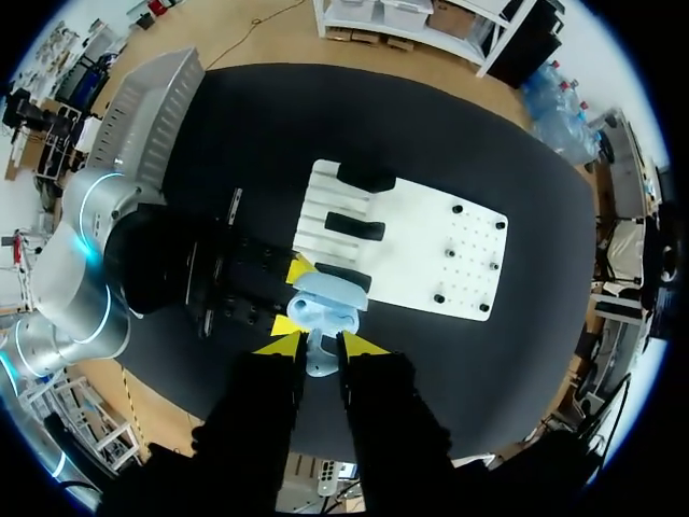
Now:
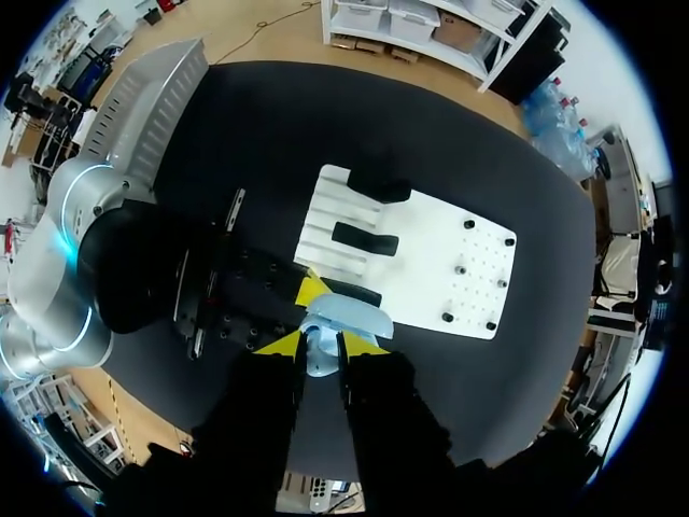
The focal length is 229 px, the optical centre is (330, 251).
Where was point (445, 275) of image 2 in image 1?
[434, 258]
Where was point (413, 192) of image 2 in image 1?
[400, 180]
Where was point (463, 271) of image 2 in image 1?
[453, 254]
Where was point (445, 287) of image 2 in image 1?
[435, 269]
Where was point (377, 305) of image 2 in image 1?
[365, 286]
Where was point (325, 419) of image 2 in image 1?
[327, 398]
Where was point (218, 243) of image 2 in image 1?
[221, 236]
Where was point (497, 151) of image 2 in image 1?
[487, 137]
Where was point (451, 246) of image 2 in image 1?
[440, 230]
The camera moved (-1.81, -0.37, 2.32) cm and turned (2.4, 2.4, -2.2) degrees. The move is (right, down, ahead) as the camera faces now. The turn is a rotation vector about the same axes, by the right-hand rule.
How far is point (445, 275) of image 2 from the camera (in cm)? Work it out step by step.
In image 1: (434, 258)
Lens distortion: too large to triangulate
Depth by eye ≈ 25.3 cm
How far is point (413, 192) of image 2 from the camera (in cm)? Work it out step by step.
In image 1: (400, 180)
Lens distortion: small
Without the rotation = (400, 180) rotated by (-2.4, -2.4, 2.2) degrees = (391, 194)
Disparity in x = 391 - 413 = -22 px
Pixels from centre = 391 - 330 = 61 px
Depth = (focal length × move right - pixels from centre × move ahead) / disparity = (229 × (-1.81) - 61 × 2.32) / (-22) = (-414.49 - 141.52) / (-22) = -556.01 / (-22) = 25.3 cm
